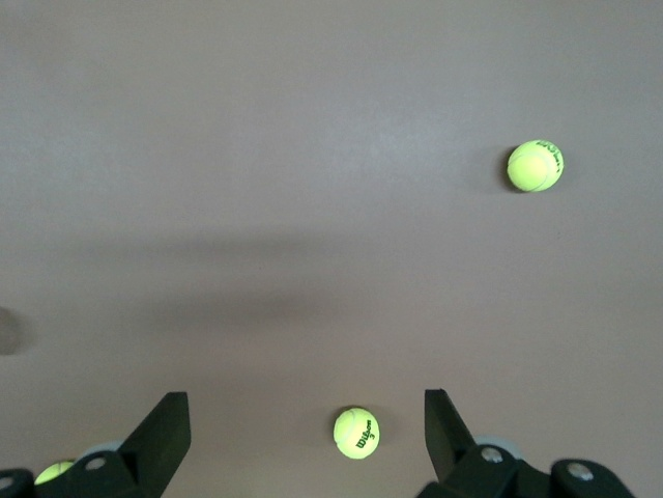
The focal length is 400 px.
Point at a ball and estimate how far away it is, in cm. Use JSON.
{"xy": [535, 168], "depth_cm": 51.8}
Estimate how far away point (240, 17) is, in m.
0.530
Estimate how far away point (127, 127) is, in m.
0.552
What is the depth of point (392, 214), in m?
0.576
